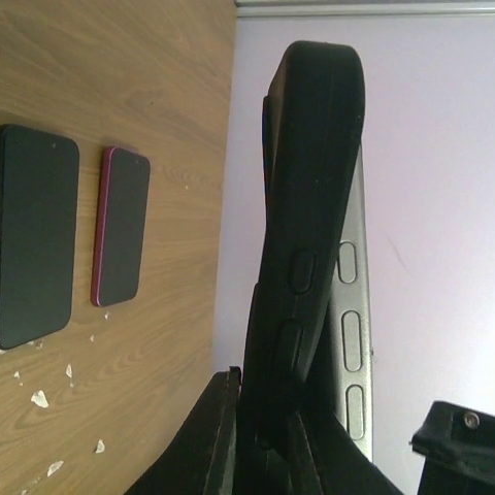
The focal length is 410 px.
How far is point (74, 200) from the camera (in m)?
0.310
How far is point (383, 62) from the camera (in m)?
0.679
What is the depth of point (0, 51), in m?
0.244
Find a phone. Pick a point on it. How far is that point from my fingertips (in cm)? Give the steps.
Where the fingertips would meet: at (263, 396), depth: about 9.5 cm
Phone: at (125, 169), depth: about 37.4 cm
Forward = object depth - fingertip depth = 37.4 - 9.5 = 27.9 cm
Right of the fingertips: about -12.6 cm
Down from the fingertips: about -11.0 cm
Distance = sqrt(forward^2 + right^2 + down^2) = sqrt(27.9^2 + (-12.6)^2 + (-11.0)^2) = 32.5 cm
